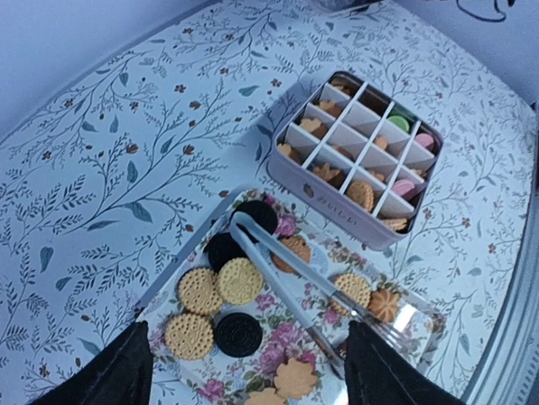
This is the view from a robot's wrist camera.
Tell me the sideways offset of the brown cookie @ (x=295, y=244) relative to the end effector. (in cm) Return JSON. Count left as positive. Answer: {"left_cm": -5.1}
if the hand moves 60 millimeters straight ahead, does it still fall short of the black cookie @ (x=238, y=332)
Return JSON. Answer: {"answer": true}
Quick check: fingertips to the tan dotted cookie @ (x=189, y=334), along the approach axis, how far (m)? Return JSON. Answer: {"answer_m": 0.119}
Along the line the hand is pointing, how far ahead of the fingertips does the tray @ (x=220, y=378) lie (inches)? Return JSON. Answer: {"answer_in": 3.6}
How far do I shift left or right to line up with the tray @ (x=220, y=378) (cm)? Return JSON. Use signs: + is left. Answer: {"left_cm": 2.7}
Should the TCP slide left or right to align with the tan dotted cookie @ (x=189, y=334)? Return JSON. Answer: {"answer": "left"}
